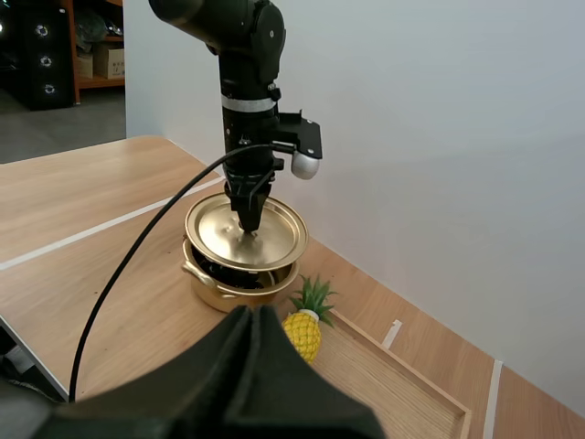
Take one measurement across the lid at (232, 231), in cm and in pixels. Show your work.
Physical size ≈ 16.7 cm
Edges: (186, 227), (307, 239)
Apparent size = √((307 - 186)² + (239 - 227)²) = 122 px
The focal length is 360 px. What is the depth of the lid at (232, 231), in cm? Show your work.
Distance = focal length · physical size / apparent size = 360 · 16.7 / 122 = 49.3 cm
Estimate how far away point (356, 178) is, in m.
0.594
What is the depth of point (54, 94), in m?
2.022
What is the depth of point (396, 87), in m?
0.507
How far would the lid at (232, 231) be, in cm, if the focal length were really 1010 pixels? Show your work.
Distance = focal length · physical size / apparent size = 1010 · 16.7 / 122 = 138.3 cm
